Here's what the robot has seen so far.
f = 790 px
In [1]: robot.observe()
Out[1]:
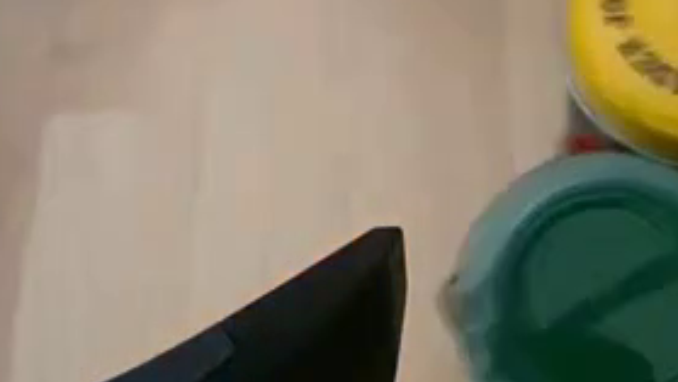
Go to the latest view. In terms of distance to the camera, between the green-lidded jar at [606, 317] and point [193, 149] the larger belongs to point [193, 149].
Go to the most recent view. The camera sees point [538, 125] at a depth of 0.225 m.
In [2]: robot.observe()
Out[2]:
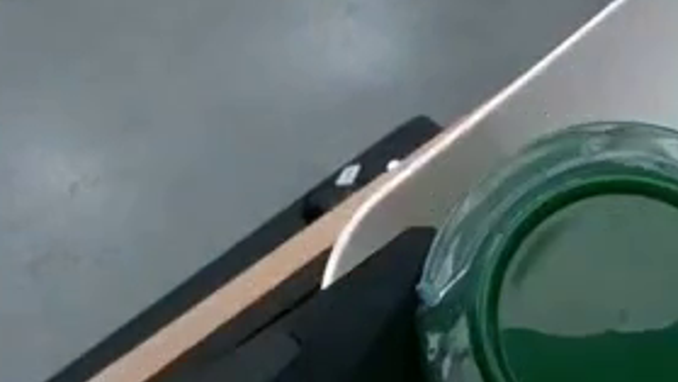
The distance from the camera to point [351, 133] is 1.194 m.
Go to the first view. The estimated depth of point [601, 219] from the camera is 0.109 m.
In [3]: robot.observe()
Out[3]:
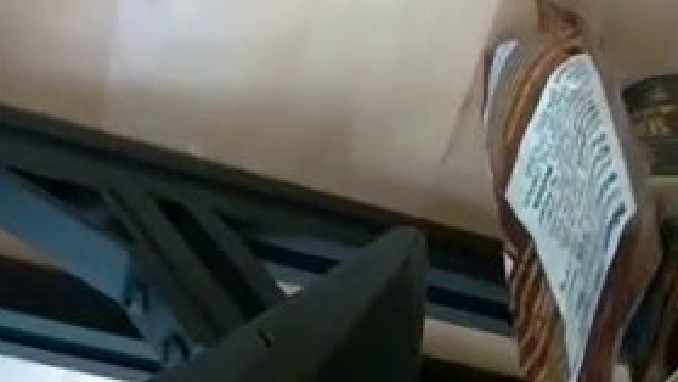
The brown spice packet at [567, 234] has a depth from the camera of 0.144 m.
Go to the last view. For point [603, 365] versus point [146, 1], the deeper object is point [146, 1].
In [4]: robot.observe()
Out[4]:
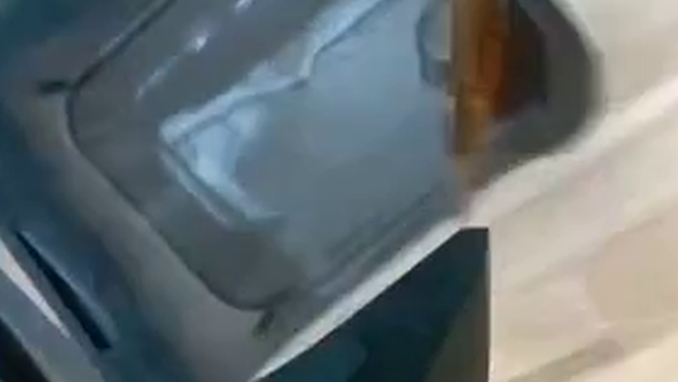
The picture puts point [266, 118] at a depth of 0.324 m.
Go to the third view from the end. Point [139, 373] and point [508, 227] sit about 0.145 m from each other.
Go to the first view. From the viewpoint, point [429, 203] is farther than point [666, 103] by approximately 0.114 m.
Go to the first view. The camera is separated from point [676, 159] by 0.117 m.
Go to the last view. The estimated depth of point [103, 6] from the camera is 0.326 m.
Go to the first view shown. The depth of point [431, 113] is 0.233 m.
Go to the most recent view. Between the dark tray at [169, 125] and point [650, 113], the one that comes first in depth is point [650, 113].
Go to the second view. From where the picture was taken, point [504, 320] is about 0.081 m away.
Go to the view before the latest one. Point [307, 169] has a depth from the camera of 0.235 m.
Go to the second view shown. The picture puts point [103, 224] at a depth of 1.247 m.
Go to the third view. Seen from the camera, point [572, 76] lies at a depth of 0.150 m.
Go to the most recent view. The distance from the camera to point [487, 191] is 0.311 m.
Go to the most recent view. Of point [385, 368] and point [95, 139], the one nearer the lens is point [385, 368].
